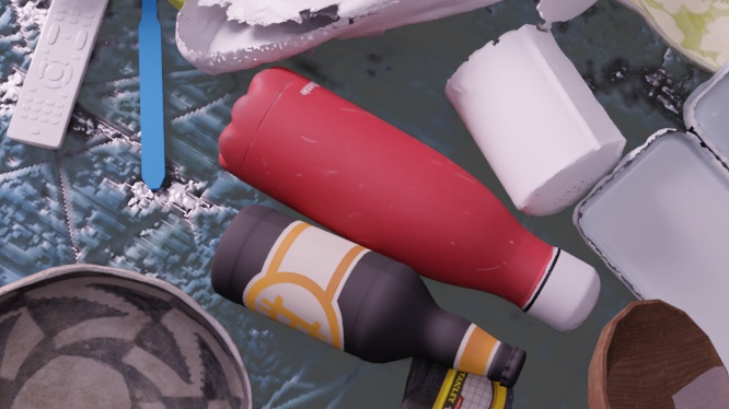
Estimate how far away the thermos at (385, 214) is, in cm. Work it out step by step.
Edges: (234, 106), (594, 307)
Physical span parallel to the image plane: about 24.6 cm
Span in pixels = sqrt((594 - 234)^2 + (307 - 106)^2) = 412 px
Focal length: about 1000 px
Distance from the camera = focal length * physical span / span in pixels = 1000 * 24.6 / 412 = 59.7 cm
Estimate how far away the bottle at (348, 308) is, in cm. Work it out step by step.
Edges: (219, 241), (521, 373)
Physical span parallel to the image plane: about 18.8 cm
Span in pixels = sqrt((521 - 219)^2 + (373 - 241)^2) = 330 px
Distance from the camera = focal length * physical span / span in pixels = 1000 * 18.8 / 330 = 57.0 cm
